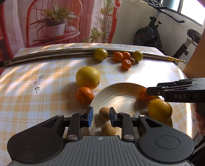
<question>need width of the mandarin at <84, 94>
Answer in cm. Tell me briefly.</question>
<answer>Close to 3.7 centimetres.</answer>
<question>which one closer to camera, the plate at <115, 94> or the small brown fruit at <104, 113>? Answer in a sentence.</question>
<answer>The small brown fruit is closer to the camera.</answer>
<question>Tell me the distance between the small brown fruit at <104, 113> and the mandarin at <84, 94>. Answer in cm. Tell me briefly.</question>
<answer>About 5.7 centimetres, straight-line.</answer>
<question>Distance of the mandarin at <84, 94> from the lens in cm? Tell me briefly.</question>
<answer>Approximately 19.0 centimetres.</answer>
